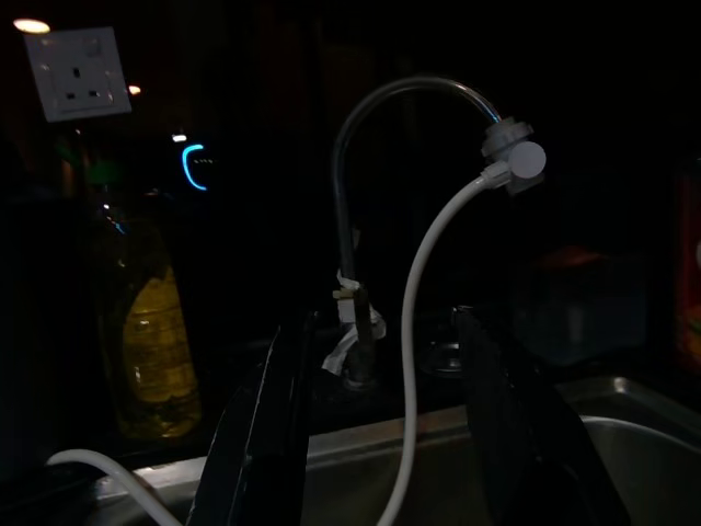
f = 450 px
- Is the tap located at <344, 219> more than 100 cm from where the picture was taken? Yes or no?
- no
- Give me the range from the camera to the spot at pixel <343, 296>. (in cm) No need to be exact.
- The spot at pixel <343, 296> sits about 44 cm away.
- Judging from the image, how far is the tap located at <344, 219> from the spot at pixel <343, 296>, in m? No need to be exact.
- Roughly 0.08 m in a straight line.
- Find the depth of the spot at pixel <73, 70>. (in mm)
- About 423 mm from the camera.
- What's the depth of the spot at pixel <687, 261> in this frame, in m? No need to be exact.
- The spot at pixel <687, 261> sits about 0.40 m away.
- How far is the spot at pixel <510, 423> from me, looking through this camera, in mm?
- Close to 75 mm.
